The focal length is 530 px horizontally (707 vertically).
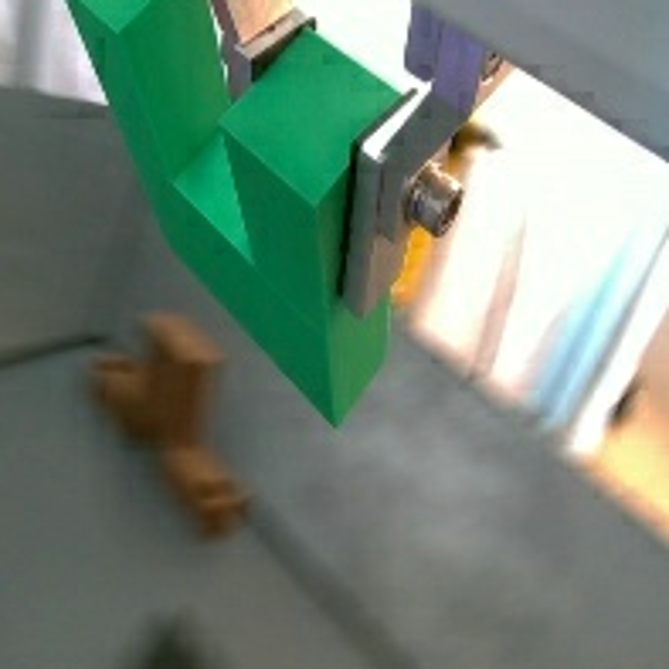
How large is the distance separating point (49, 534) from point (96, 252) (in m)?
0.275

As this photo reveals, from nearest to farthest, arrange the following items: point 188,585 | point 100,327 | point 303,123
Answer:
point 303,123 < point 188,585 < point 100,327

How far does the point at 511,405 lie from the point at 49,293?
1.508ft

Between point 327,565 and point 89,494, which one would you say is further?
point 327,565

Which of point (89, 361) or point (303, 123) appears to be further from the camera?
point (89, 361)

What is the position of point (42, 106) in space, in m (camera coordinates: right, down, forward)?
(-0.298, -0.175, 0.516)

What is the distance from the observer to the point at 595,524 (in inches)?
18.01

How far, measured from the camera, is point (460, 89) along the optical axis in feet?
0.321

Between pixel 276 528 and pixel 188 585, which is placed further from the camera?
pixel 276 528

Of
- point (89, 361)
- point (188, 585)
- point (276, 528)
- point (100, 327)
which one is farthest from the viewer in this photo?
point (100, 327)

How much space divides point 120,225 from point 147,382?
0.207m

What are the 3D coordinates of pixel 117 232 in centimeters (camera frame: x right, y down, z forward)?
(-25.4, -8.9, 60.0)

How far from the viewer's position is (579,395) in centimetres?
53.8

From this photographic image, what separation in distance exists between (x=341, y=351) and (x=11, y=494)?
346mm

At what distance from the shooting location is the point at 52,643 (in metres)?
0.321

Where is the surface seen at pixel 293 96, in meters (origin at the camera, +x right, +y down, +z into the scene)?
(-0.009, -0.041, 0.121)

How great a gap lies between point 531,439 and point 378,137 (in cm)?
42.6

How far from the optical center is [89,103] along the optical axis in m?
0.567

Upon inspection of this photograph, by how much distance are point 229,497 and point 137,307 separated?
0.233 metres

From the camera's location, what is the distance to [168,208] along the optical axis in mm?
193

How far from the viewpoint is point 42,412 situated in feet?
1.497

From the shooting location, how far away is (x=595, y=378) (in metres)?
0.529

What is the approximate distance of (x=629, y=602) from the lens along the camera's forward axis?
435 millimetres
